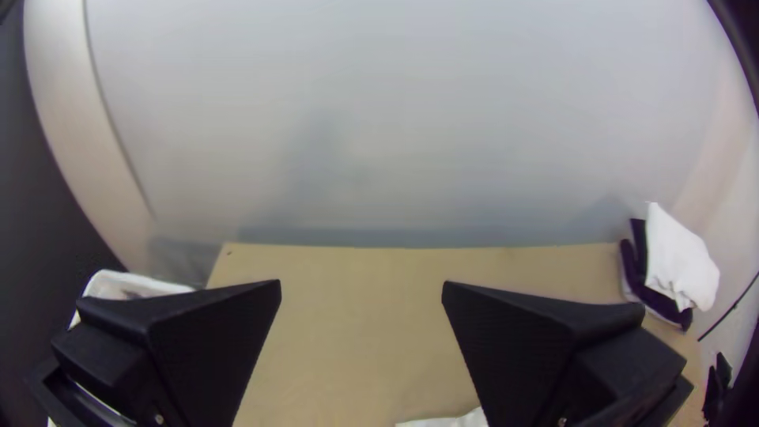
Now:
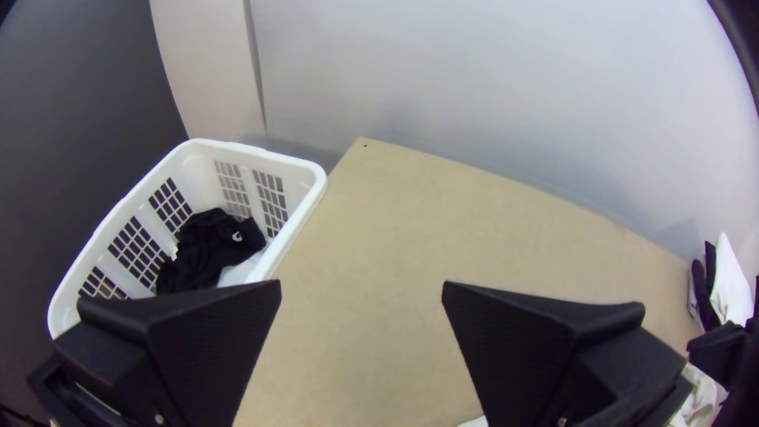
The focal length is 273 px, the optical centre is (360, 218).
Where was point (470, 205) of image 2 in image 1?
[328, 295]
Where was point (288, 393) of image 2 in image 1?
out of view
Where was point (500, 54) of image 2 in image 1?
[334, 120]
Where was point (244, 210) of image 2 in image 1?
hidden
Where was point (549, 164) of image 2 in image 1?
[423, 207]
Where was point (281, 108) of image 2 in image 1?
[167, 214]
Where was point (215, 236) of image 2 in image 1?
hidden
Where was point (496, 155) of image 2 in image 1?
[365, 214]
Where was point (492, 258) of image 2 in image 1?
[354, 346]
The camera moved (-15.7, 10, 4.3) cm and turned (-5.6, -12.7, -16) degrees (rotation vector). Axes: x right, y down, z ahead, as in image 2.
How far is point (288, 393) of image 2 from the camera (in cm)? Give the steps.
In image 1: out of view, so can't triangulate
Depth: about 23.6 cm
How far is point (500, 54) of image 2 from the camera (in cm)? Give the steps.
In image 1: (334, 120)
Lens distortion: too large to triangulate
Depth: about 40.6 cm
